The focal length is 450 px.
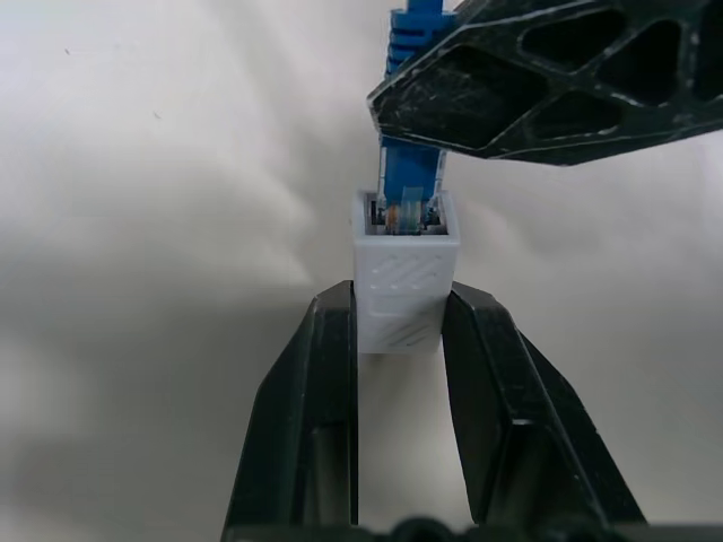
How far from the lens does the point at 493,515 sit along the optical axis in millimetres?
69

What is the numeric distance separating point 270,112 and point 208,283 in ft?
0.16

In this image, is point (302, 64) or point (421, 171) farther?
point (302, 64)

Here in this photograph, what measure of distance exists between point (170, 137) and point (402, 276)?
0.07 metres

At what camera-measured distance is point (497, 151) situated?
0.07 metres

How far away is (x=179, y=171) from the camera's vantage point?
0.11m

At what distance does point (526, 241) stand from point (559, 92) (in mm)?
64

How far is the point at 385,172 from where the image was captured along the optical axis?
0.08 metres

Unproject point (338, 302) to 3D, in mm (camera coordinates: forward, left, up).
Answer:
(84, 4, -5)

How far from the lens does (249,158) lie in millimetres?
113

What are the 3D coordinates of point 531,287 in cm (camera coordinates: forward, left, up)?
(11.7, -4.5, -0.4)

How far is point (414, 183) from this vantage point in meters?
0.08

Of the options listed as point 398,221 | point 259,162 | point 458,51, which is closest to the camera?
point 458,51

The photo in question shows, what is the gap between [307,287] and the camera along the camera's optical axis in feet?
0.36

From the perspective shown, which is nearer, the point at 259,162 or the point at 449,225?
the point at 449,225

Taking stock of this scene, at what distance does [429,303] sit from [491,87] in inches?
1.72

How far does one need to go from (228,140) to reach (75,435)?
7.5cm

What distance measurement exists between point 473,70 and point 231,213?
6.8 centimetres

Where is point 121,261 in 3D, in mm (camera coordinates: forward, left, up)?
(101, 55, 3)

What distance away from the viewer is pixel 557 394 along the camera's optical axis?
0.06 m

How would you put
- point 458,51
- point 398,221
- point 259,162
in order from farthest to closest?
point 259,162
point 398,221
point 458,51

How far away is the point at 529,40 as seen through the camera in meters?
0.06

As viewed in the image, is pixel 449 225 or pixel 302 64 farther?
pixel 302 64
